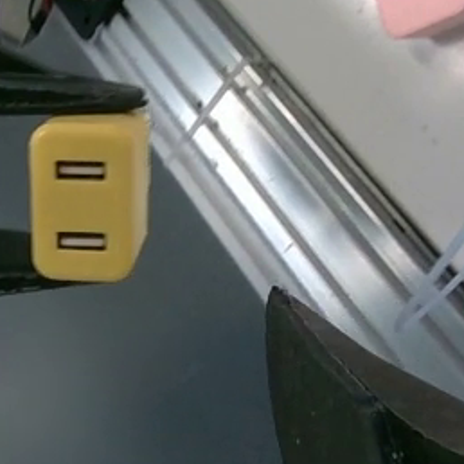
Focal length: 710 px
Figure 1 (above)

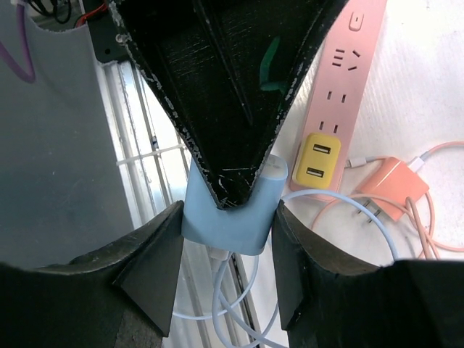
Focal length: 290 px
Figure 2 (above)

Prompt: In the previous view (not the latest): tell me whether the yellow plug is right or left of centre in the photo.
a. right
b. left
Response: b. left

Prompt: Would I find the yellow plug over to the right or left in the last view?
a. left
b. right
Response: b. right

